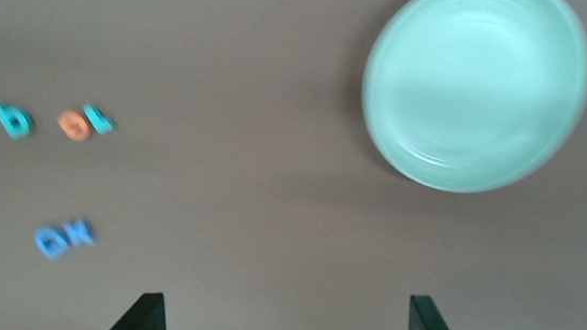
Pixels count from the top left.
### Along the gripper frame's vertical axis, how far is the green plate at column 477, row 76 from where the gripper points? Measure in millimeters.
Up by 104 millimeters.

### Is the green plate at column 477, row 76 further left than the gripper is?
No.

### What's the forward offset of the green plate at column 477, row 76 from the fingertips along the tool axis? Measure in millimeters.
235 millimeters.

